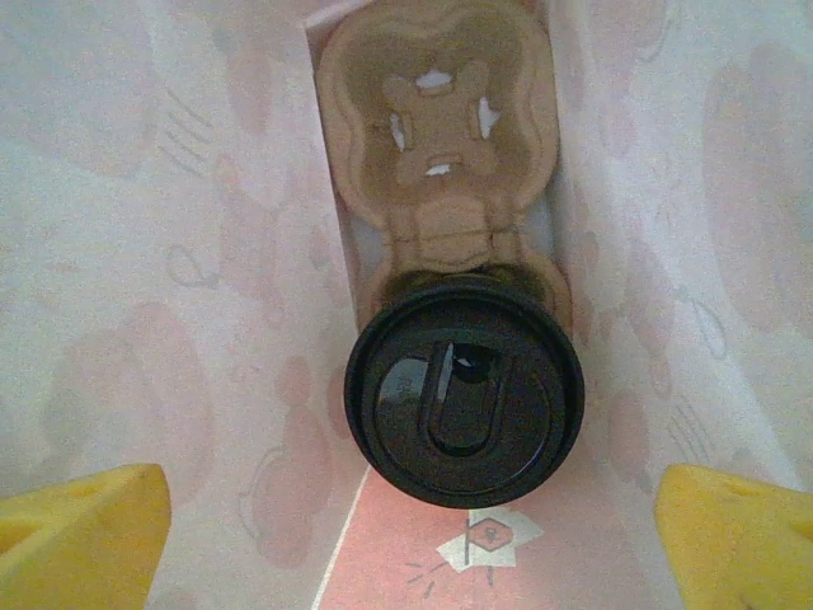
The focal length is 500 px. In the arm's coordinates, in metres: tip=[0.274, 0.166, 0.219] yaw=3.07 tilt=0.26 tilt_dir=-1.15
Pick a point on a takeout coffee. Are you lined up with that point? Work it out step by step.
Takeout coffee: pixel (464, 393)
Going straight down, the gripper lands at: (441, 353)
Gap right in the picture ≈ 0.008 m
Gap up in the picture ≈ -0.014 m
Picture right, in the arm's axes = (cos(yaw), sin(yaw)) = (cos(3.07), sin(3.07)) = (-0.997, 0.072)
Picture up, in the arm's axes = (-sin(yaw), cos(yaw)) = (-0.072, -0.997)
Move = gap right * picture right + gap up * picture up = 0.008 * (-0.997, 0.072) + (-0.014) * (-0.072, -0.997) = (-0.007, 0.015) m
Goal = tip + move = (0.274, 0.166) + (-0.007, 0.015) = (0.267, 0.181) m
Length of the move = sqrt((-0.007)^2 + 0.015^2) = 0.017 m
Lined up (within 0.02 m)? 0.017 < 0.02, so yes
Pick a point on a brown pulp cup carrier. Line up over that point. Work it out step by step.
Brown pulp cup carrier: pixel (438, 115)
Going straight down, the gripper lands at: (441, 353)
Gap right in the picture ≈ -0.011 m
Gap up in the picture ≈ 0.093 m
Picture right, in the arm's axes = (cos(yaw), sin(yaw)) = (cos(3.07), sin(3.07)) = (-0.997, 0.072)
Picture up, in the arm's axes = (-sin(yaw), cos(yaw)) = (-0.072, -0.997)
Move = gap right * picture right + gap up * picture up = -0.011 * (-0.997, 0.072) + 0.093 * (-0.072, -0.997) = (0.004, -0.094) m
Goal = tip + move = (0.274, 0.166) + (0.004, -0.094) = (0.278, 0.072) m
Length of the move = sqrt(0.004^2 + (-0.094)^2) = 0.094 m
Lined up to begin with (within 0.02 m)? 0.094 >= 0.02, so no
